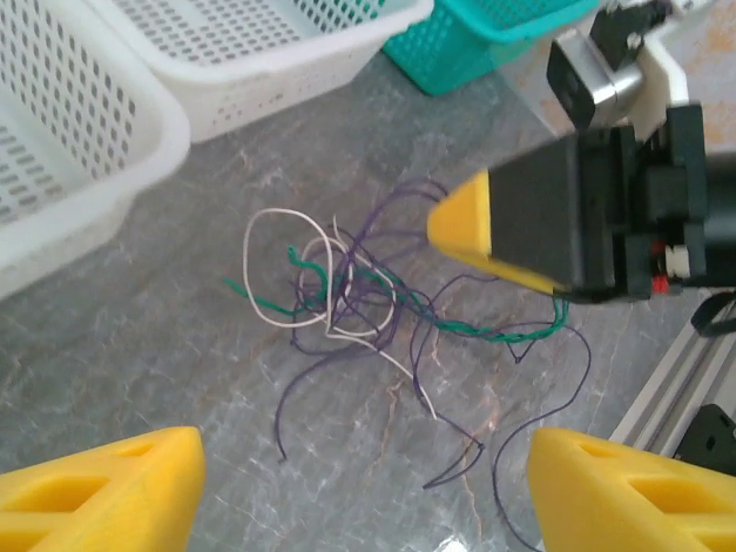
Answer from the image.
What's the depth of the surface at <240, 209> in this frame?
35 cm

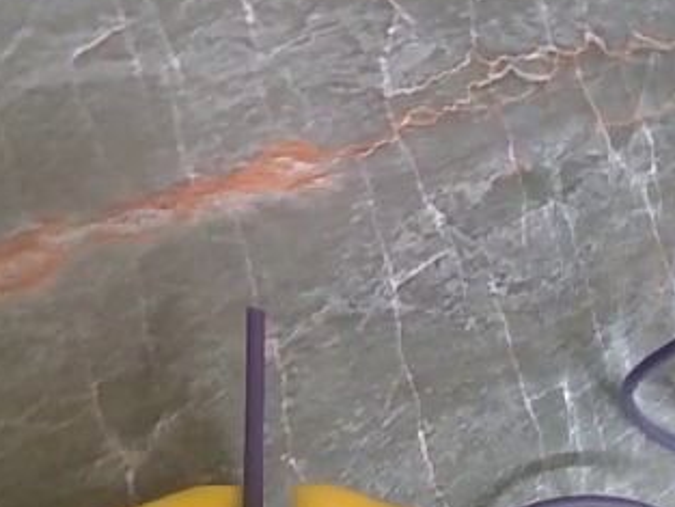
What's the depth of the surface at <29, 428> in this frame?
9 cm

